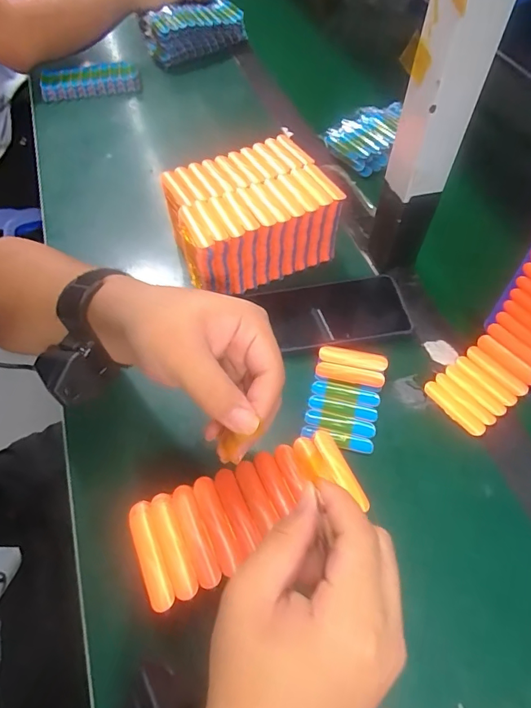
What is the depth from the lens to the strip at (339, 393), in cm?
41.7
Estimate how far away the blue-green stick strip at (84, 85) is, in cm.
74.7
